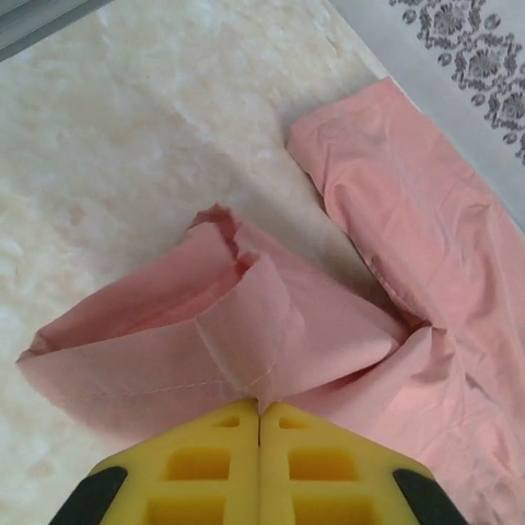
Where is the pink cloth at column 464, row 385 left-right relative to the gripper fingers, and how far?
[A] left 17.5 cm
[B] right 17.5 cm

B

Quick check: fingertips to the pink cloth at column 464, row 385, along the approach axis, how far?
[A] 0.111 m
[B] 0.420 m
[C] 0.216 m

C

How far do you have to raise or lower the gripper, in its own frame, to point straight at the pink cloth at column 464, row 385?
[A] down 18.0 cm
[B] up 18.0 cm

A

